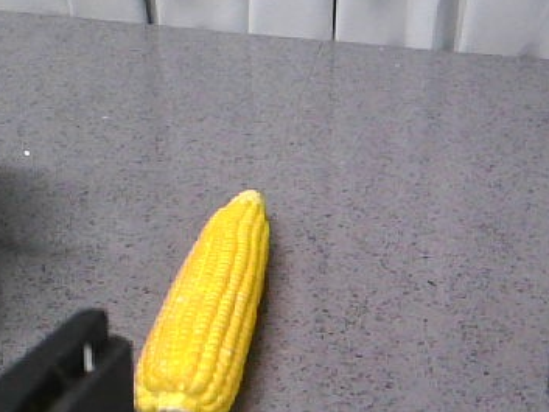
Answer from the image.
The distance from the camera to the spot at pixel [518, 167] comes out to 58.9 cm.
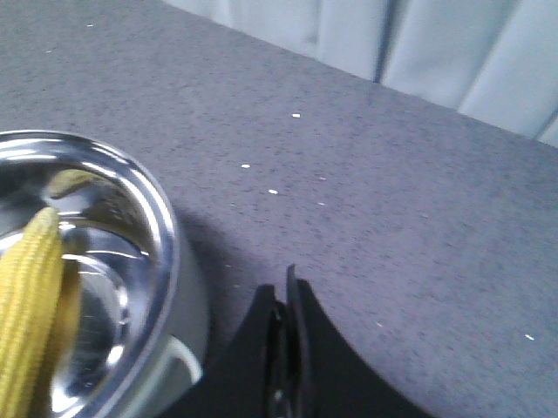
The distance from the camera to the spot at pixel [336, 288] comes out to 38.6 cm.
